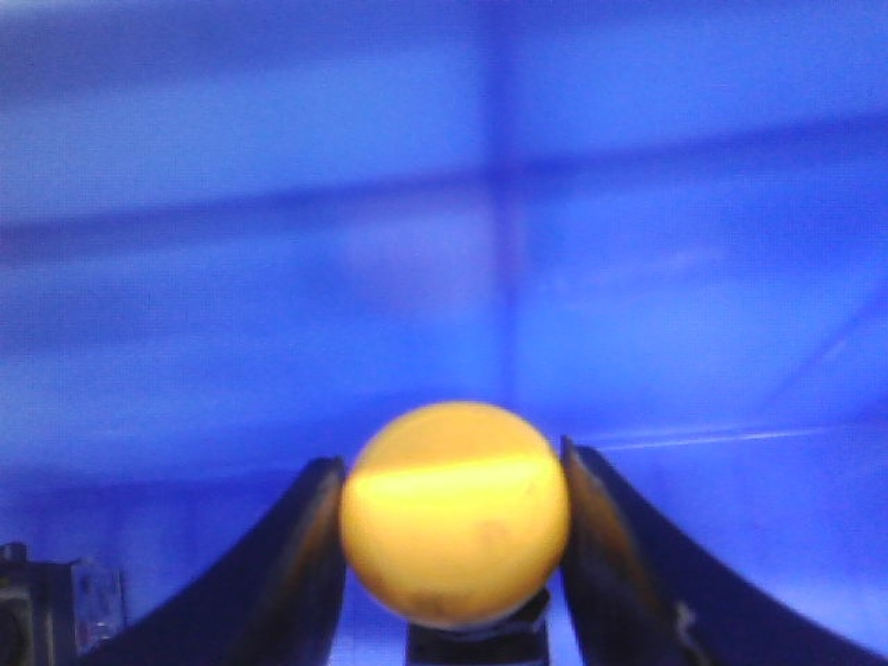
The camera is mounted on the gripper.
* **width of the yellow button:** 3.1 cm
